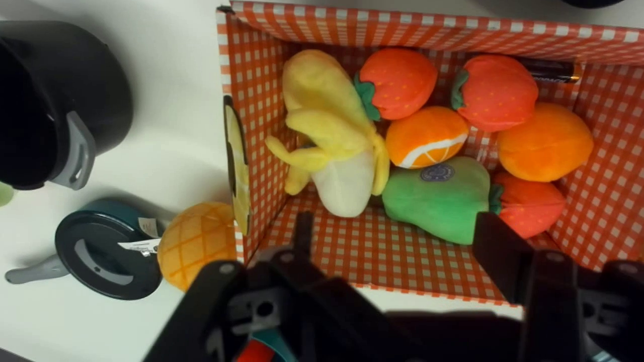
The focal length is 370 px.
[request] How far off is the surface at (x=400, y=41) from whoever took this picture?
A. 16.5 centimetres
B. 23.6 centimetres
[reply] B
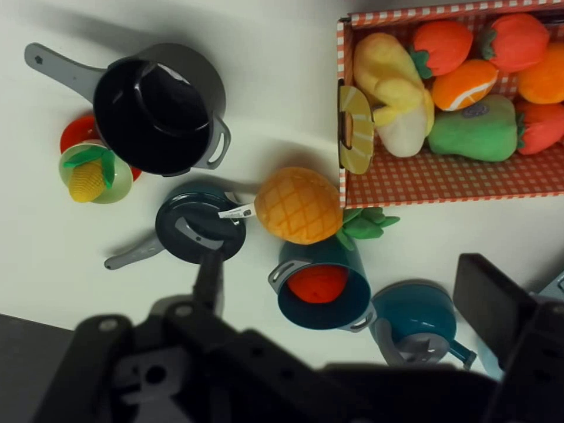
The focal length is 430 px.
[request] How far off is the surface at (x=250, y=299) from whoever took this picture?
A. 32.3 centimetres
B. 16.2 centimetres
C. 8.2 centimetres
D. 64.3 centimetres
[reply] D
